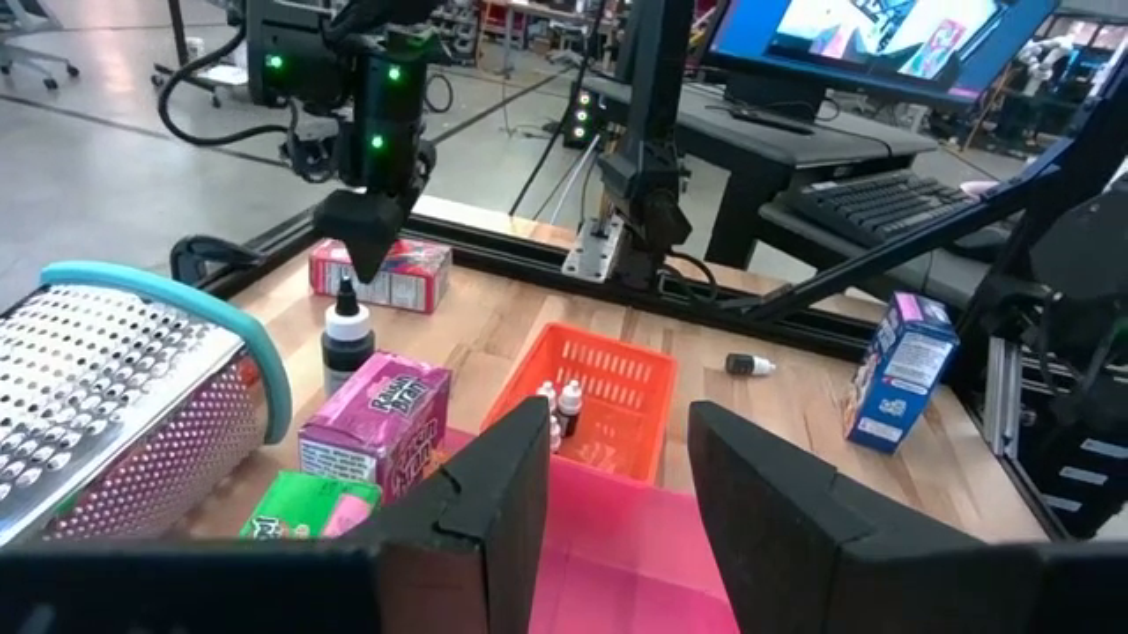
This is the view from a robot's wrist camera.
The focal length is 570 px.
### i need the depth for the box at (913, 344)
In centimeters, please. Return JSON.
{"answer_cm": 45.0}

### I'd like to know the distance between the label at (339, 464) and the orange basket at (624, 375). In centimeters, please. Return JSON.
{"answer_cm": 27.6}

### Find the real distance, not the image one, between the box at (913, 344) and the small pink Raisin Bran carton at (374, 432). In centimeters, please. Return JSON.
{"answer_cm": 41.3}

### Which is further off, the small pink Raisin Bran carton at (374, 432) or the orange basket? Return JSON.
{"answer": "orange basket"}

